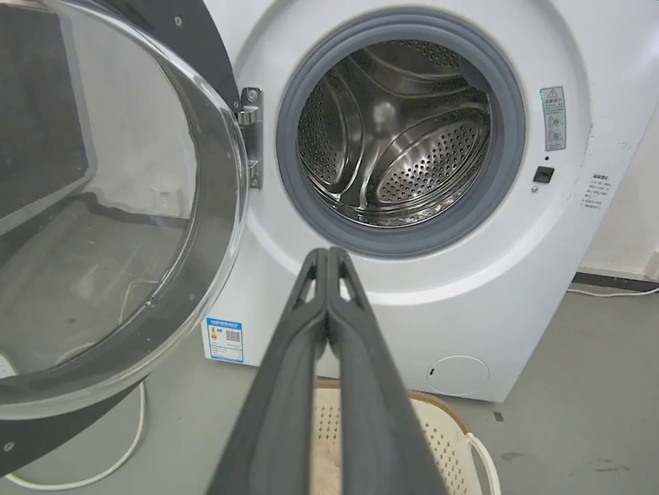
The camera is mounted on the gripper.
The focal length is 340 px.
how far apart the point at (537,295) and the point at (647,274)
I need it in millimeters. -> About 895 millimeters
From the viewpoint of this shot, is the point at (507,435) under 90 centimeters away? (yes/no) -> Yes
